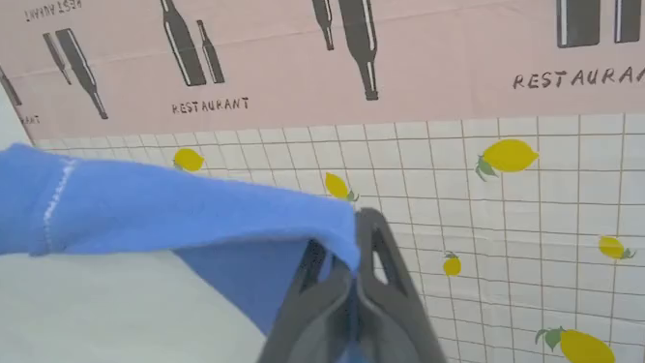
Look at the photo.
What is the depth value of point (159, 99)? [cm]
88.5 cm or so.
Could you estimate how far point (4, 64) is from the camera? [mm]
Around 1034 mm.
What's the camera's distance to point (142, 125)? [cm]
The depth is 93.7 cm.
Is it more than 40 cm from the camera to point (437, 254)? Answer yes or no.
Yes
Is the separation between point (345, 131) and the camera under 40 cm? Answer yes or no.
No
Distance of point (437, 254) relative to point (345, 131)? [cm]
It's about 25.4 cm.
